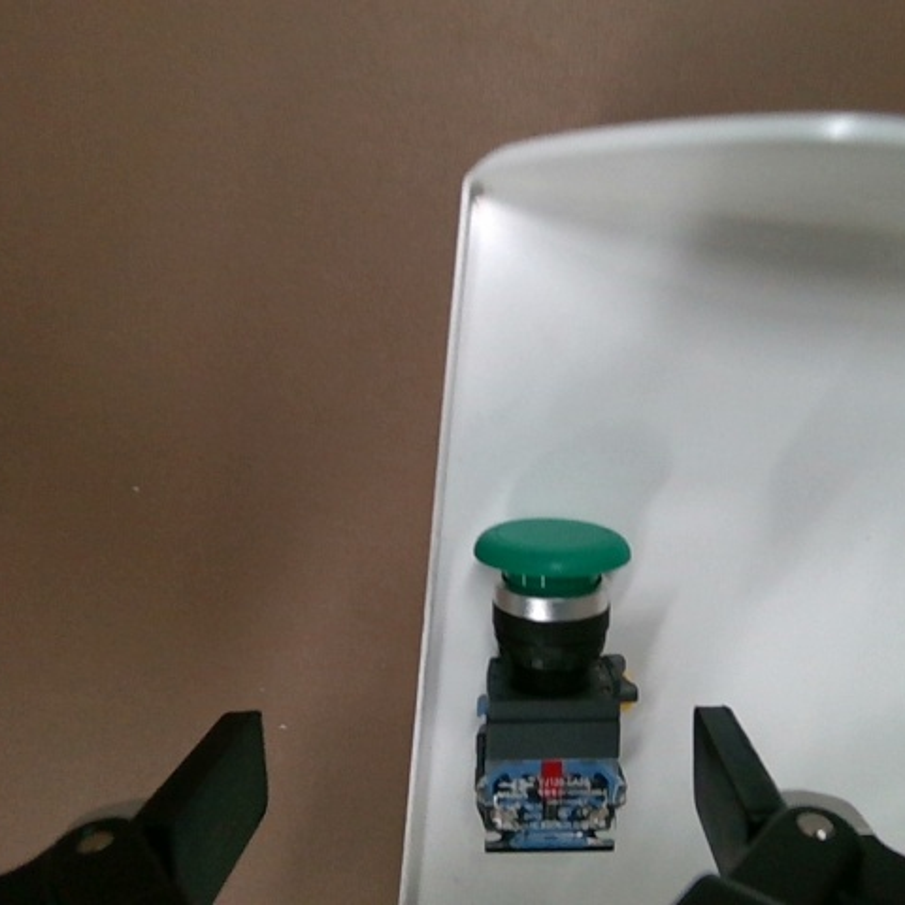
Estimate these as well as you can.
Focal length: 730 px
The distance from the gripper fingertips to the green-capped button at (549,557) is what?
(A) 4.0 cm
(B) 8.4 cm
A
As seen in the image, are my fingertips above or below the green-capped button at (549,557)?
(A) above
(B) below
B
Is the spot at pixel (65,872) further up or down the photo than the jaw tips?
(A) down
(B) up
A
